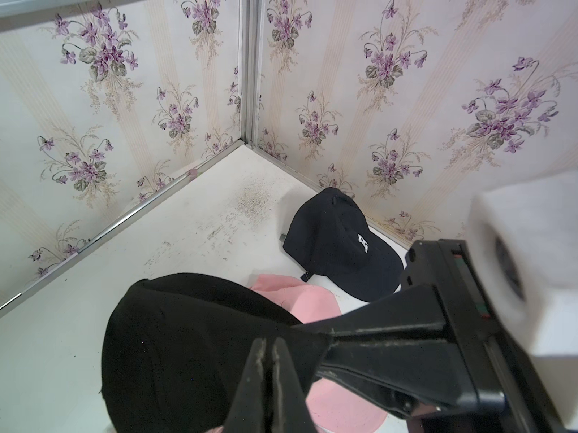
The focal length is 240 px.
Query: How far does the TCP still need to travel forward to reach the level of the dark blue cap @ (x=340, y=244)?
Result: Roughly 33.4 cm ahead of the tips.
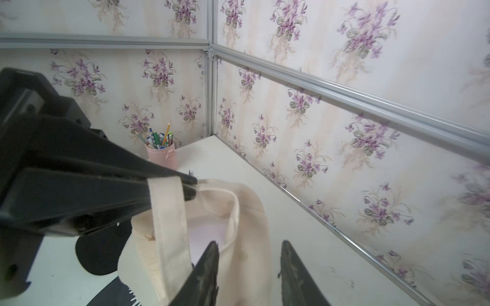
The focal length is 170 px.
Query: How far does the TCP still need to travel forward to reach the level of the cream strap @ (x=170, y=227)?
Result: Roughly 0.7 cm ahead of the tips.
